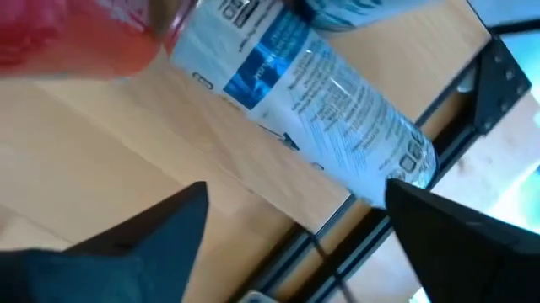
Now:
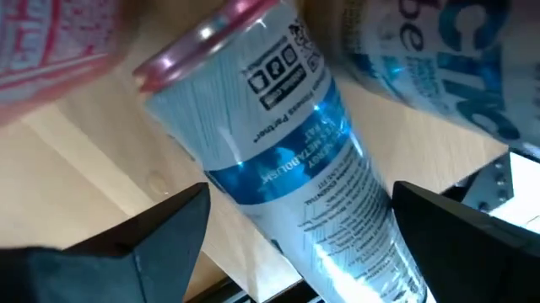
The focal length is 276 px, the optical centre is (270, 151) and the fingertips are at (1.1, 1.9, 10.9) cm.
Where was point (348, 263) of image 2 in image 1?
[343, 133]
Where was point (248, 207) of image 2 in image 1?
[255, 109]
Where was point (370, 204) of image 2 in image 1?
[342, 82]
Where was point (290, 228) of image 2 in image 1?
[288, 114]
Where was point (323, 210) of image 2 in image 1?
[304, 91]
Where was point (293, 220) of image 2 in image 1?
[286, 105]
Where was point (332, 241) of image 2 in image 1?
[322, 117]
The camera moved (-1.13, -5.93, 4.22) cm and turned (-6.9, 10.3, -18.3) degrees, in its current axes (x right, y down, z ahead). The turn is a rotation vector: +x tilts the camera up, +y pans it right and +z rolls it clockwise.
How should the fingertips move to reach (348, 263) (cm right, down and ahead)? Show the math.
Match in image 1: (343, 133)
Lens distortion: small
Without the rotation = (343, 133) rotated by (6.9, -10.3, 18.3) degrees = (300, 117)
Disparity in y = 117 - 263 = -146 px
Pixels from centre = 117 - 151 = -34 px
Depth = (focal length * move down - pixels from centre * move ahead) / disparity = (276 * (-5.93) - (-34) * 4.22) / (-146) = (-1636.68 - (-143.48)) / (-146) = -1493.2 / (-146) = 10.2 cm
Right of the camera = (x - centre x) * depth / focal length = (348 - 270) * 10.2 / 276 = 2.9 cm
Down from the camera = (y - centre y) * depth / focal length = (263 - 151) * 10.2 / 276 = 4.1 cm
Offset = (right, down, depth) - fingertips = (2.9, 4.1, 10.2) - (1.1, 1.9, 10.9) = (1.8, 2.2, -0.7) cm
Between the fingers? no
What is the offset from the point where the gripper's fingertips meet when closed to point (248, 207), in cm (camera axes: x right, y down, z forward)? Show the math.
Match in image 1: (255, 109)
Lens distortion: small
Without the rotation = (255, 109) rotated by (6.9, -10.3, 18.3) degrees = (224, 62)
Disparity in y = 62 - 207 = -145 px
Pixels from centre = 62 - 151 = -89 px
Depth = (focal length * move down - pixels from centre * move ahead) / disparity = (276 * (-5.93) - (-89) * 4.22) / (-145) = (-1636.68 - (-375.58)) / (-145) = -1261.1 / (-145) = 8.7 cm
Right of the camera = (x - centre x) * depth / focal length = (248 - 270) * 8.7 / 276 = -0.7 cm
Down from the camera = (y - centre y) * depth / focal length = (207 - 151) * 8.7 / 276 = 1.8 cm
Offset = (right, down, depth) - fingertips = (-0.7, 1.8, 8.7) - (1.1, 1.9, 10.9) = (-1.8, -0.1, -2.2) cm
Between the fingers? yes
